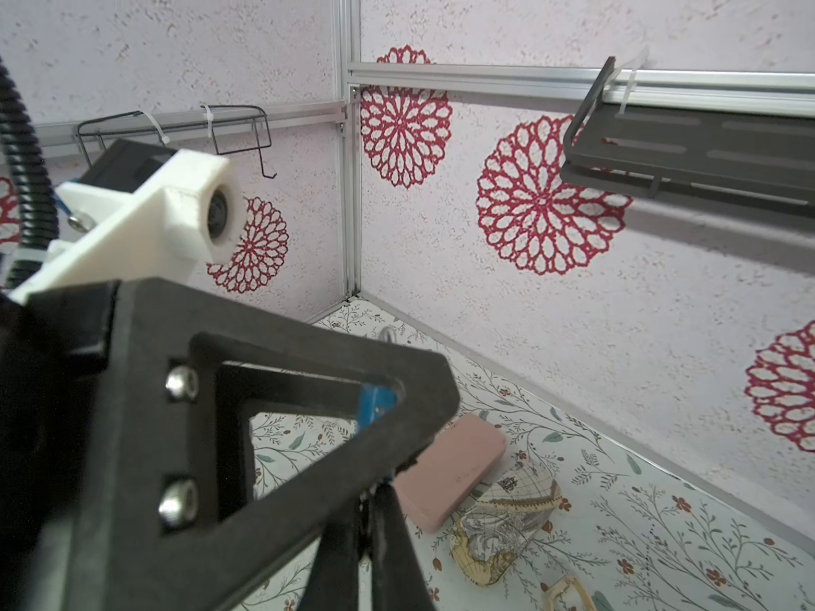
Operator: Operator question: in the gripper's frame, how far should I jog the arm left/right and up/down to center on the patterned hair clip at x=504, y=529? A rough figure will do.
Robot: right 150 mm, down 284 mm
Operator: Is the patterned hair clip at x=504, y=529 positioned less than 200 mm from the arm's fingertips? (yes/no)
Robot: no
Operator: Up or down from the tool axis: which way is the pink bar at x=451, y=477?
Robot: down
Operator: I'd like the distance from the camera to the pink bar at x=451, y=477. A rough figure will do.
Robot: 430 mm
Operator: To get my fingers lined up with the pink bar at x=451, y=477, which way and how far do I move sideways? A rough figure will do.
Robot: right 107 mm
